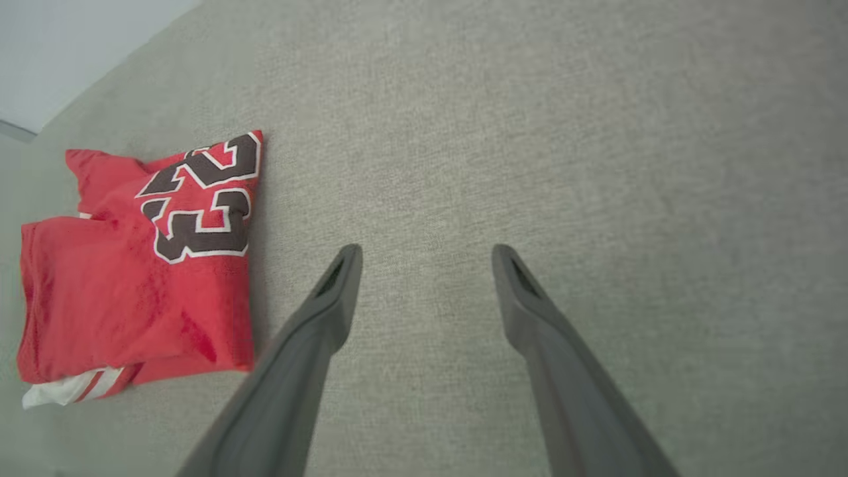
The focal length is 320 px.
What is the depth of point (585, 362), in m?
0.07
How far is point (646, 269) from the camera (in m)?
0.13
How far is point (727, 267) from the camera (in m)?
0.12
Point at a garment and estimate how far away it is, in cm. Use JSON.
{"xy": [146, 265], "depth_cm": 19.4}
